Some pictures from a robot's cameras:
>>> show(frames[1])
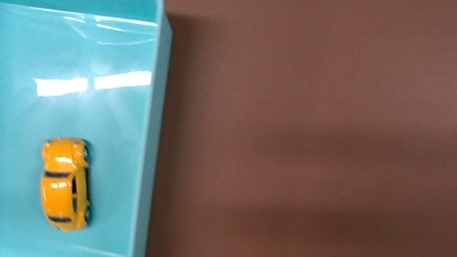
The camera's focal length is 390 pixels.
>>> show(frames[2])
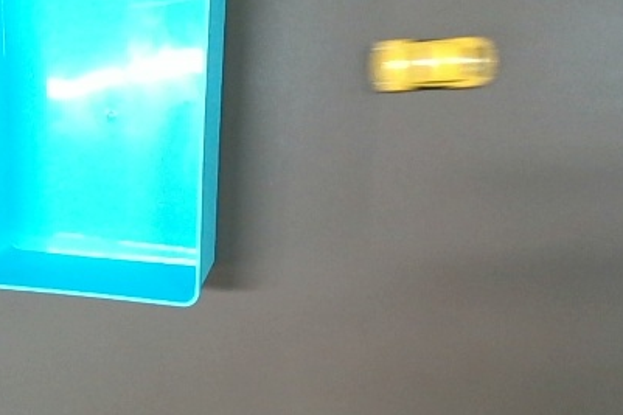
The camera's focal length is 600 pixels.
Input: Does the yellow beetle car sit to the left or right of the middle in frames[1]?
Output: left
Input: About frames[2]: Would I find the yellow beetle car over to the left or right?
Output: right
